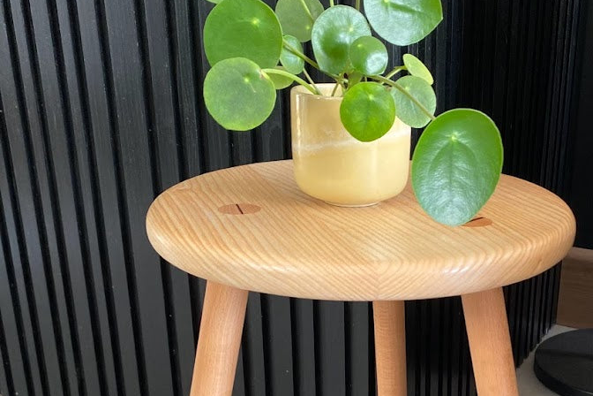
Question: If you measured from the camera, would point (65, 43) or the round wooden tabletop located at (350, 239) be closer?
Answer: round wooden tabletop located at (350, 239)

Question: Does the cream yellow plant pot located at (343, 154) lie beyond 190 cm of the camera?
Answer: no

Question: Determine the distance from the round wooden tabletop located at (350, 239) to point (65, 43). (in centimeters) Just the number.
Answer: 61.5

Question: Which one is closer to the lens, point (27, 65) or point (252, 17), in this image?
Answer: point (252, 17)

Question: So how far away from us is the pilea peperomioides plant located at (341, 42) in this picture in centimeters? Just the number.
Answer: 90.1

Question: How long would a straight line from point (326, 268) to the pilea peperomioides plant located at (341, 42) be in centimeters? Just the number.
Answer: 17.7

